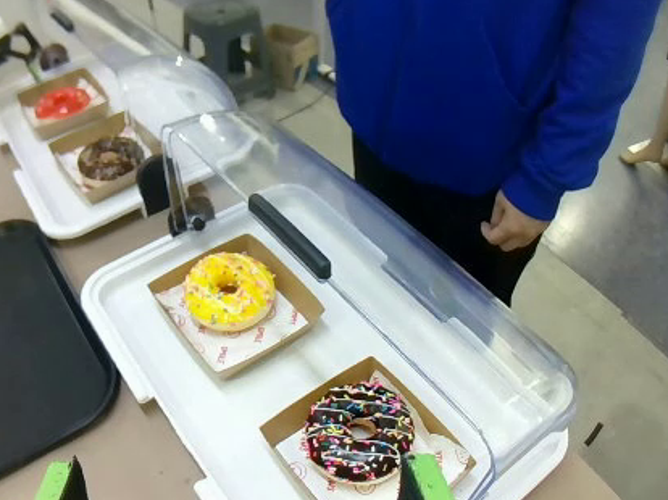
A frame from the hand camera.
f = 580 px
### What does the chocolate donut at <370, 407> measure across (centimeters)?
9.2

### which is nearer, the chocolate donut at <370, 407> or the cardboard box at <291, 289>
chocolate donut

